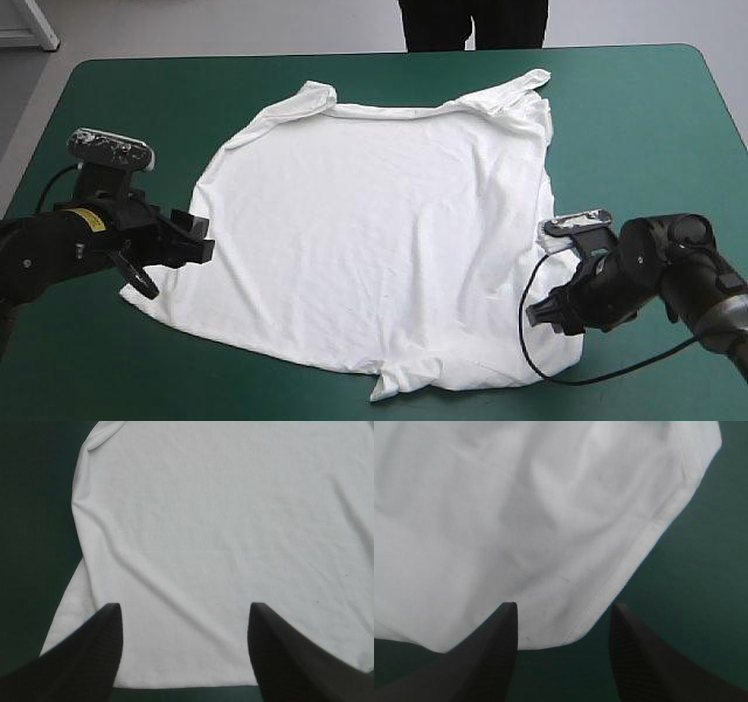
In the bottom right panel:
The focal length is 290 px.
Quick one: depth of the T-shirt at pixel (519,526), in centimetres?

17.6 cm.

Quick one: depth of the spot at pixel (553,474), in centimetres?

16.7 cm.

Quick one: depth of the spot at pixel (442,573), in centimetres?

18.7 cm.

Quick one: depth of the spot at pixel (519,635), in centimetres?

18.7 cm.

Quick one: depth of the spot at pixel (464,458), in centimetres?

17.1 cm.

